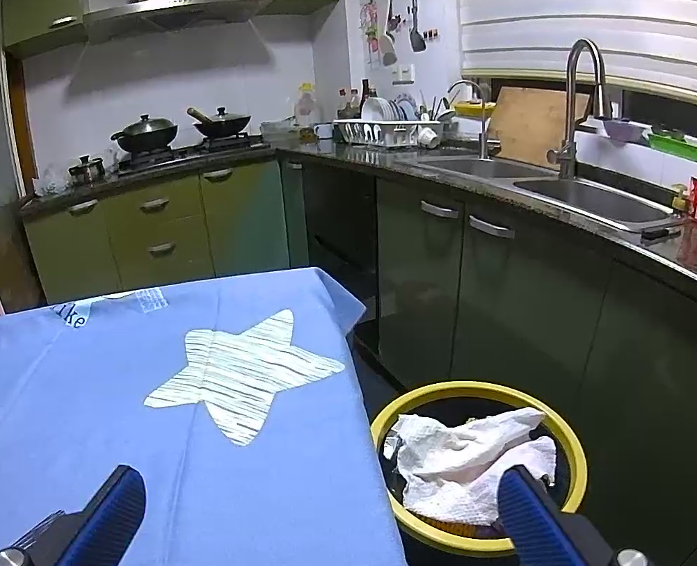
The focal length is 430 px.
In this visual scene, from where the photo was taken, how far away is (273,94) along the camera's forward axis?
7.940ft

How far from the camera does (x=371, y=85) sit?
214.5cm

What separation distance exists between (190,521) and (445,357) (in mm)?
1000

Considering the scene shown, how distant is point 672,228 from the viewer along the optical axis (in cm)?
71.8

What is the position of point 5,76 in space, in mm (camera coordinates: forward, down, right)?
(1409, -1116, -1616)

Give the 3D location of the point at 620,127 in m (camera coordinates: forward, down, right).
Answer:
(1.057, -0.509, 0.827)

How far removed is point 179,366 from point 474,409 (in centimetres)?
35.9

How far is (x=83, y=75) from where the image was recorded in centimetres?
183.7

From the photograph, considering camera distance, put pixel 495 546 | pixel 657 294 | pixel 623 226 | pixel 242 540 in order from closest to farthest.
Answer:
1. pixel 242 540
2. pixel 495 546
3. pixel 657 294
4. pixel 623 226

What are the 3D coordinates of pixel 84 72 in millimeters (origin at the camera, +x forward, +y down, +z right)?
(1835, -1242, -1406)

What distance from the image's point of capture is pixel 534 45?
1.299 metres

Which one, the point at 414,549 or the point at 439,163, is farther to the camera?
the point at 439,163

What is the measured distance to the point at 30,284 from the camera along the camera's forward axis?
5.167 ft

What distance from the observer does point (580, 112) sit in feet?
3.908

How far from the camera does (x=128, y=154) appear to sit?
206.6cm

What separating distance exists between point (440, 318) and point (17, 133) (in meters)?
2.212

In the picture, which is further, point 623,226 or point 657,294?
point 623,226

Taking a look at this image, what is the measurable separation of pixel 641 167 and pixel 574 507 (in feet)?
3.664

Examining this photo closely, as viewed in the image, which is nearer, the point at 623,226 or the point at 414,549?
the point at 414,549

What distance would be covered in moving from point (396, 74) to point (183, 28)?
4.023ft

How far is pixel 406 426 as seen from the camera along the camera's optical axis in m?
0.413

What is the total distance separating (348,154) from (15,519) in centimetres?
155.4

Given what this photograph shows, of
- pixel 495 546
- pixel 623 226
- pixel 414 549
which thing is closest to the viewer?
pixel 495 546
